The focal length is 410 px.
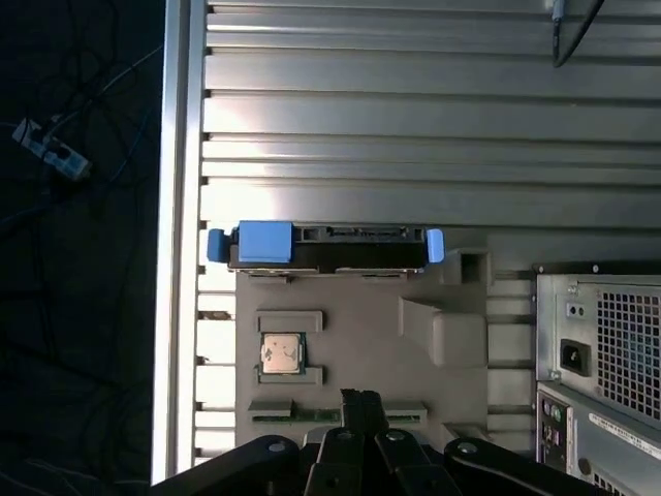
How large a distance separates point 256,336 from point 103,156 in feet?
3.562

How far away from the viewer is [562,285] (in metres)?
0.341

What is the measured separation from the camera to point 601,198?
36.9cm

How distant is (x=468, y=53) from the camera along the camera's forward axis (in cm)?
37.3

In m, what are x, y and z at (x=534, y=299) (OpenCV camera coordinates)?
(0.180, 0.040, 0.358)

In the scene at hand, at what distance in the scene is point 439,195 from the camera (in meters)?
0.367

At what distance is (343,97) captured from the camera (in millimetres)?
370

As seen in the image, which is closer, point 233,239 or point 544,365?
point 233,239

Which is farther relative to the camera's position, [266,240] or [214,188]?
[214,188]

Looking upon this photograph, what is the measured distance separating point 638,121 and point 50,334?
1382 millimetres

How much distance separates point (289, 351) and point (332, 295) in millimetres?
60

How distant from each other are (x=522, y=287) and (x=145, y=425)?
3.797 ft

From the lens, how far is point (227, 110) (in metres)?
0.368

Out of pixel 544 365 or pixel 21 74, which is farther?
pixel 21 74

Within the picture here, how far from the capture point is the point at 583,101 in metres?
0.374

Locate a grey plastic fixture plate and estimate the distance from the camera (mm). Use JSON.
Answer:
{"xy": [362, 310], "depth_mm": 354}

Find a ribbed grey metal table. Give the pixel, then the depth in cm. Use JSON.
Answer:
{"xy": [413, 124], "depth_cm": 36.9}

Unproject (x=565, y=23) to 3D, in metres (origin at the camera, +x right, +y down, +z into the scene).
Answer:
(0.219, -0.214, 0.376)

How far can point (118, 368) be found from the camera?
1.158 metres
